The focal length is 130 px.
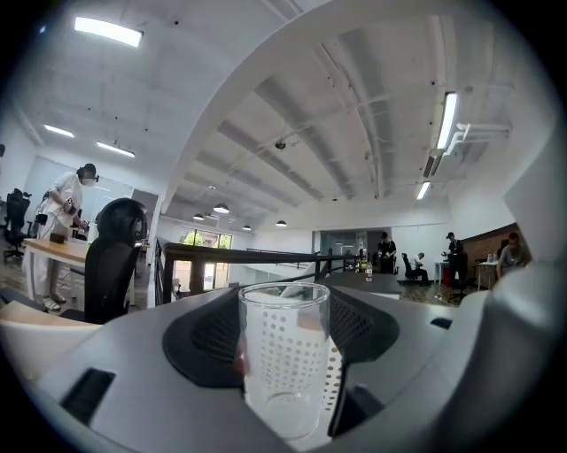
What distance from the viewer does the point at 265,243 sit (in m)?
7.642

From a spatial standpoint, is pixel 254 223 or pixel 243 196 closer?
pixel 243 196

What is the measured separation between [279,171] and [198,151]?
310.8 centimetres

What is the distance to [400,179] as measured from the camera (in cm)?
353.0

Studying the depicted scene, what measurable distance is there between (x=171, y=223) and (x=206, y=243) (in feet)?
6.685

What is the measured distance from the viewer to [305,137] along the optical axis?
110.26 inches

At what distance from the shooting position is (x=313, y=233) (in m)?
6.708

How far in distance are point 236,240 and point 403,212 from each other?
7.989 meters

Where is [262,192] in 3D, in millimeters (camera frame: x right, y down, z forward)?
(-913, -1407, 5934)

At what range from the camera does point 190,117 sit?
2222 mm

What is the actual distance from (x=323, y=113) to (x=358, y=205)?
14.543ft

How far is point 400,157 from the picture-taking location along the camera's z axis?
8.639 feet

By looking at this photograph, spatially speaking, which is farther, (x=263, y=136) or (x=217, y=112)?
(x=263, y=136)

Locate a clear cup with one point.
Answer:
[283,354]

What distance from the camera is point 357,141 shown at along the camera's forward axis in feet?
8.873

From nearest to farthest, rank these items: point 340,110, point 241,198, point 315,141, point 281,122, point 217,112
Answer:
point 217,112 < point 340,110 < point 281,122 < point 315,141 < point 241,198

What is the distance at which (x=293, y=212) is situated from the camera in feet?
24.515

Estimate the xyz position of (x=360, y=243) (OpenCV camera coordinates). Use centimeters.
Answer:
(347.2, 92.4, 546.8)
